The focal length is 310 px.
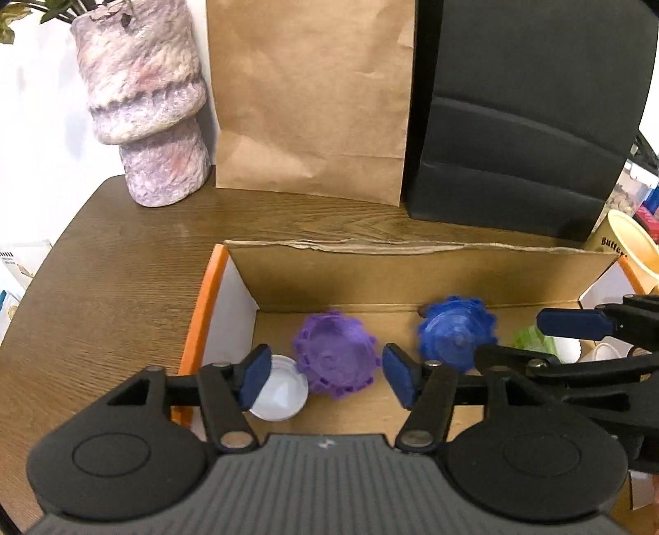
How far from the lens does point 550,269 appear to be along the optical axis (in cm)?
19.6

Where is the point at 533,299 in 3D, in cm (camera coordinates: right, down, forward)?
(18.1, 2.2, 22.6)

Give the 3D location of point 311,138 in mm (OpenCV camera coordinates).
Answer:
(-16, -133, 280)

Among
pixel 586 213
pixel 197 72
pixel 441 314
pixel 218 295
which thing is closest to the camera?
pixel 218 295

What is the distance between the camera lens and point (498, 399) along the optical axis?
0.073 metres

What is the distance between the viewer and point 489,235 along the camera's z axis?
293 millimetres

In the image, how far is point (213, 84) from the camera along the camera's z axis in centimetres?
26.6

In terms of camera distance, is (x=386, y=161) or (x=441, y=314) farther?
(x=386, y=161)

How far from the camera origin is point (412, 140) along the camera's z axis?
26.6 cm

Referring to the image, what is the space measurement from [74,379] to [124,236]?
16.8 centimetres

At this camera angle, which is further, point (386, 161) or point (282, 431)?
point (386, 161)

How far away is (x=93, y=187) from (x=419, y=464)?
23.65 inches

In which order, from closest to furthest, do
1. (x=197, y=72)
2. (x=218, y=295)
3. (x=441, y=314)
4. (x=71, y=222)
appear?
(x=218, y=295), (x=441, y=314), (x=197, y=72), (x=71, y=222)

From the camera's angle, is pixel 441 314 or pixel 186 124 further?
pixel 186 124

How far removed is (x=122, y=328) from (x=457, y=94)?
0.339 meters

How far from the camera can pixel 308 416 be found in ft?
0.577

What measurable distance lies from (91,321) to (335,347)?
0.712 ft

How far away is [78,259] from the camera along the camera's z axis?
261 millimetres

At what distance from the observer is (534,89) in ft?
0.614

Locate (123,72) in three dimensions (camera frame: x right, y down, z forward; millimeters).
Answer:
(-179, -177, 180)

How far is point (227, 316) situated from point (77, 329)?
175mm

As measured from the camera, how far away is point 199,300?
0.472 feet

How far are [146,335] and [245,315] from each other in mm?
92
